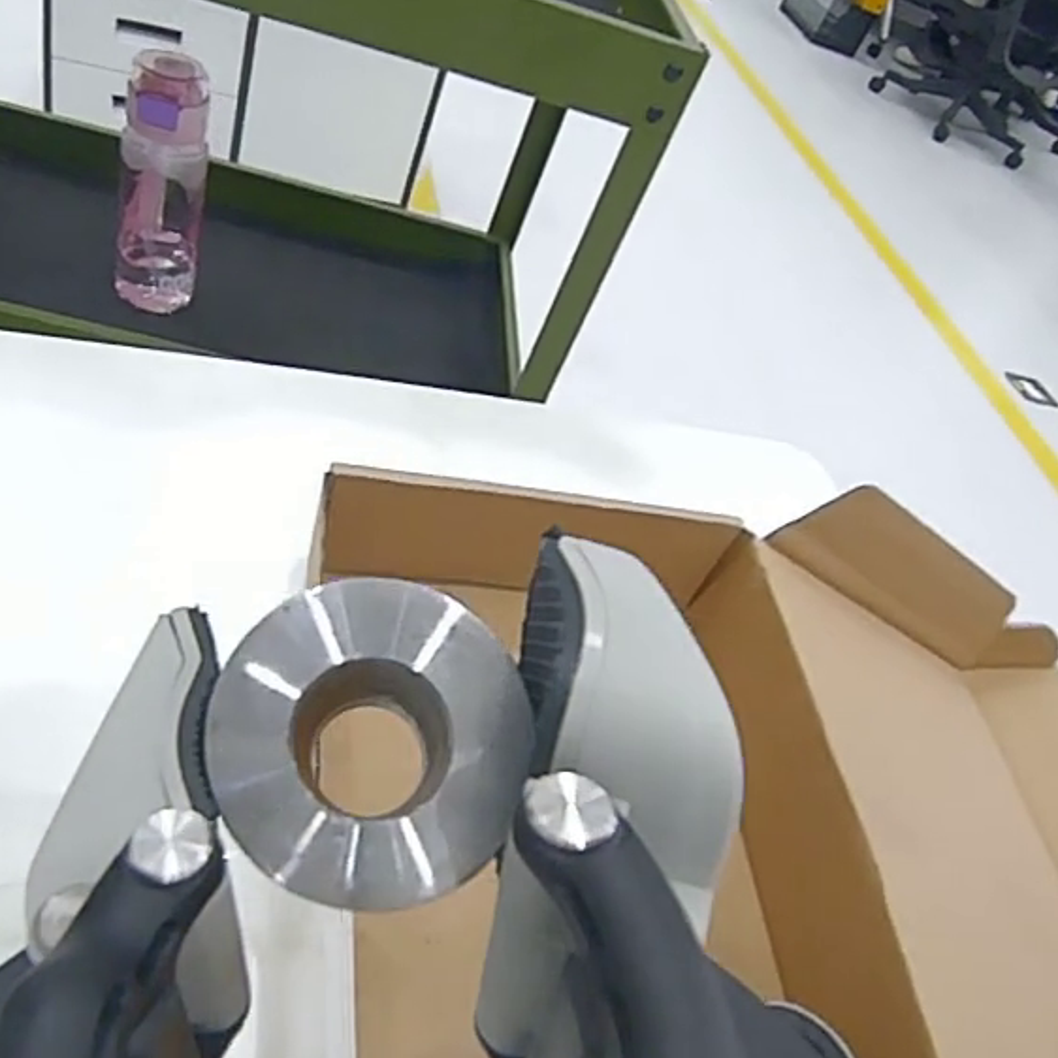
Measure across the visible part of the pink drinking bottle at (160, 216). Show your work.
True size: about 22.7 cm
Endpoints: (156, 313), (168, 48)
Apparent size = sqrt((168 - 156)^2 + (313 - 48)^2) = 265 px
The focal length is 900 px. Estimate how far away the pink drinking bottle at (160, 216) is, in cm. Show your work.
Distance from the camera = focal length * true size / apparent size = 900 * 22.7 / 265 = 77.1 cm
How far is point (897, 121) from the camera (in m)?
3.27
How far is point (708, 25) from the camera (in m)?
3.38
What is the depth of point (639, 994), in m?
0.07
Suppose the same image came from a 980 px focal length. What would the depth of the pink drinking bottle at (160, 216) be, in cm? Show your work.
Distance from the camera = focal length * true size / apparent size = 980 * 22.7 / 265 = 83.9 cm
